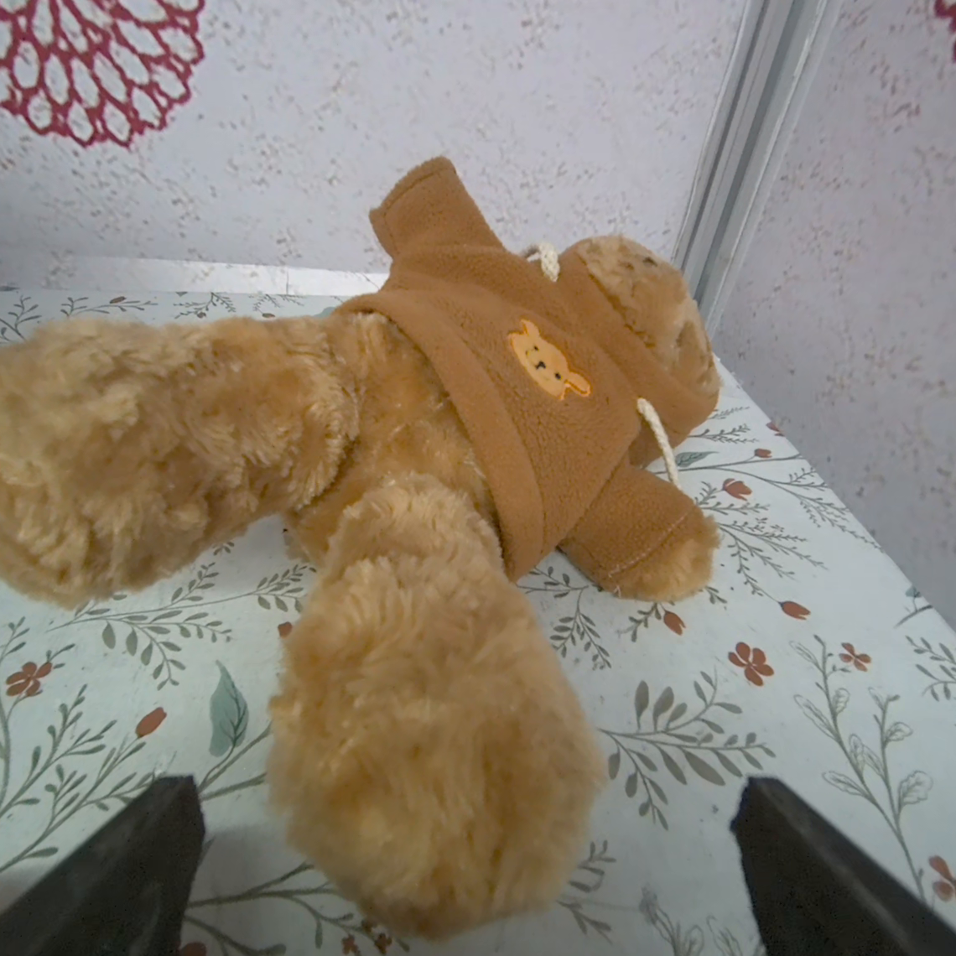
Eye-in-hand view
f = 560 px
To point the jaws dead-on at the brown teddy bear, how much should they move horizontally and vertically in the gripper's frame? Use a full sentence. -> To point right at the brown teddy bear, I need to shift 0.016 metres to the left and 0.022 metres up.
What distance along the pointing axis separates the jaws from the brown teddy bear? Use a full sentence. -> The gripper's remaining advance to be level with the brown teddy bear is 0.120 metres.
